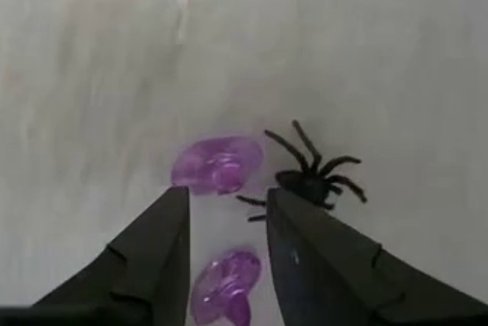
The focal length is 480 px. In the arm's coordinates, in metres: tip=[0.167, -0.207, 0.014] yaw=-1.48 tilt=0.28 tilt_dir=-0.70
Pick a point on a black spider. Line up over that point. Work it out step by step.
Black spider: at (316, 183)
Where the gripper would land: (212, 187)
Gap right in the picture ≈ 0.030 m
Gap up in the picture ≈ -0.001 m
Picture right, in the arm's axes = (cos(yaw), sin(yaw)) = (cos(-1.48), sin(-1.48)) = (0.091, -0.996)
Picture up, in the arm's axes = (-sin(yaw), cos(yaw)) = (0.996, 0.091)
Move = gap right × picture right + gap up × picture up = 0.030 × (0.091, -0.996) + (-0.001) × (0.996, 0.091) = (0.002, -0.030) m
New position = tip + move = (0.167, -0.207) + (0.002, -0.030) = (0.169, -0.237) m
Length of the move = √(0.002² + (-0.030)²) = 0.030 m
Lined up to begin with (within 0.02 m)? 0.030 ≥ 0.02, so no
